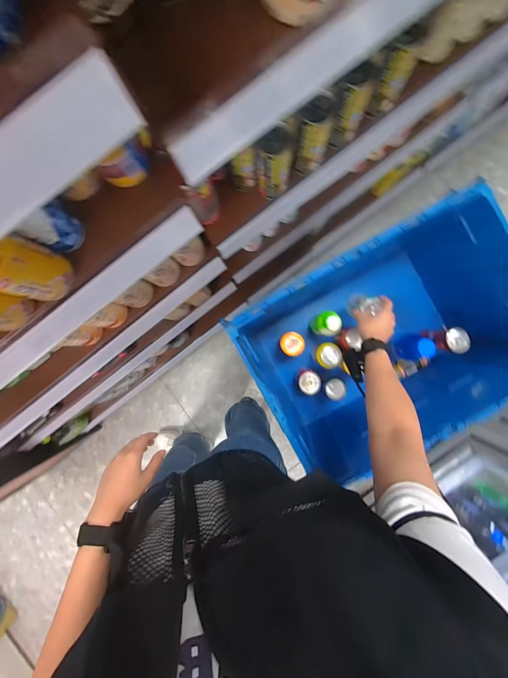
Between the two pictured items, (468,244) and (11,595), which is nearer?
(468,244)

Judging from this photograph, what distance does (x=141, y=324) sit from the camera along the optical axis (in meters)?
0.625

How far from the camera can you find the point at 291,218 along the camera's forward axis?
81.2 centimetres

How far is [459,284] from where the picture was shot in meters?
0.718

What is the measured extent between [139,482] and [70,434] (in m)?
0.823

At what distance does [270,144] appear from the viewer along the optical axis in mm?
439

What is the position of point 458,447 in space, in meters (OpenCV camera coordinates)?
(0.809, 0.432, 1.114)

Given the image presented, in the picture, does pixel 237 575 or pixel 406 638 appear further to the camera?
pixel 237 575

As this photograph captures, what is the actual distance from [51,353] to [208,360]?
72.5 centimetres

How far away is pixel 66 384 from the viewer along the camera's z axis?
2.104 feet

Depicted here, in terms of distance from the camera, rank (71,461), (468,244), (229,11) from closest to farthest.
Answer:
(229,11)
(468,244)
(71,461)

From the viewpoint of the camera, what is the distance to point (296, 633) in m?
0.183

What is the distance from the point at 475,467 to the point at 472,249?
869 millimetres

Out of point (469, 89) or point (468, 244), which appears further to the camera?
point (469, 89)

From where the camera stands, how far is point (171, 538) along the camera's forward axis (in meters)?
0.317

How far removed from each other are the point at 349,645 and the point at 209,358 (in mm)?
1168

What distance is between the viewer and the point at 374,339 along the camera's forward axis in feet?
1.781

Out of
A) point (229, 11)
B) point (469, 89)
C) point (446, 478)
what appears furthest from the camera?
point (446, 478)

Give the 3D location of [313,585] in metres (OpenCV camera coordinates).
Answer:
(0.043, 0.180, 0.205)

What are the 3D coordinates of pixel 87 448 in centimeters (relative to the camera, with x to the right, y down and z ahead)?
(-78.7, 51.7, 132.5)

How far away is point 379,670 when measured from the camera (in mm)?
156

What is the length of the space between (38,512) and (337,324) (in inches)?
65.49

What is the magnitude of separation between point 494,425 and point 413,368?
530 millimetres
